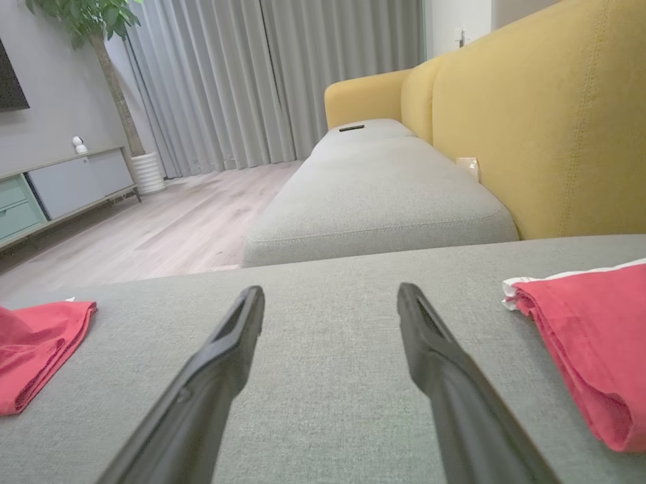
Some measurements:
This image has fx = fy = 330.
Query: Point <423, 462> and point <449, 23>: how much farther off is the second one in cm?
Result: Around 212.2cm deeper.
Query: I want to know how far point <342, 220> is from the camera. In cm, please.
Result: Close to 66.4cm.
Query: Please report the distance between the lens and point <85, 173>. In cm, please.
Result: Estimated at 245.8cm.
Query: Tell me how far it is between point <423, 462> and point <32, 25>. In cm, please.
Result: About 371.6cm.
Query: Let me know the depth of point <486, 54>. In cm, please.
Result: I'd say 83.5cm.
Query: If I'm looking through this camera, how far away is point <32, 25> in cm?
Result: Its depth is about 253.8cm.
